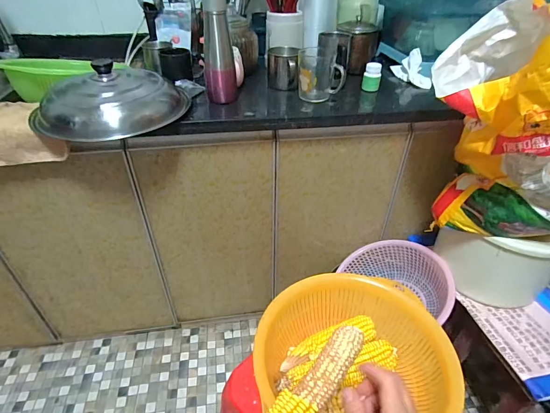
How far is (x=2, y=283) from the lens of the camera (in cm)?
94.0

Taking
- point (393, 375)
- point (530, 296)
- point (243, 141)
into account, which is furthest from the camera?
point (530, 296)

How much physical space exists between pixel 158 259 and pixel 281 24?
75.3 centimetres

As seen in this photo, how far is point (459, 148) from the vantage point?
2.528ft

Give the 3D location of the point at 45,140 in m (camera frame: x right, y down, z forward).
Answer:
(-0.461, -0.133, 0.675)

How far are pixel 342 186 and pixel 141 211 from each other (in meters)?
0.534

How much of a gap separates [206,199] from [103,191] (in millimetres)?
244

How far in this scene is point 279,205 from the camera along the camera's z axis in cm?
92.4

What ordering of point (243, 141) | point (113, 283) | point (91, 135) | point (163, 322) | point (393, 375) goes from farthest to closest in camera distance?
1. point (163, 322)
2. point (113, 283)
3. point (243, 141)
4. point (91, 135)
5. point (393, 375)

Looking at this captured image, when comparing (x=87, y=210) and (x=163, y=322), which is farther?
(x=163, y=322)

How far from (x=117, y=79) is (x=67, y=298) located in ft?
2.254

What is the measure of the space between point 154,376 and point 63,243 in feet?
1.637

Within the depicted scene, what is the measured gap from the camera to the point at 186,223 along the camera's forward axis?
89.9 centimetres

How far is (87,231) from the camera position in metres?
0.888

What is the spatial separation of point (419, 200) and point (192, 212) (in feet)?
2.123

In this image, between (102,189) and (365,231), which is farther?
(365,231)

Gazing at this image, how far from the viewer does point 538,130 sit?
529 millimetres

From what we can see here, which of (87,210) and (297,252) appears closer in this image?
(87,210)

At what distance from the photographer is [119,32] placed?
1132mm

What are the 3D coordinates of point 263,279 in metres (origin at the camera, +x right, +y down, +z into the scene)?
(-0.039, 0.237, 1.099)

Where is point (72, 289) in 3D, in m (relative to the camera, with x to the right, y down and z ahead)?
(-0.603, 0.248, 1.000)

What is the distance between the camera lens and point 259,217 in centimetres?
93.7

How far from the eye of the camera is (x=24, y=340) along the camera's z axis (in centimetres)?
109.2
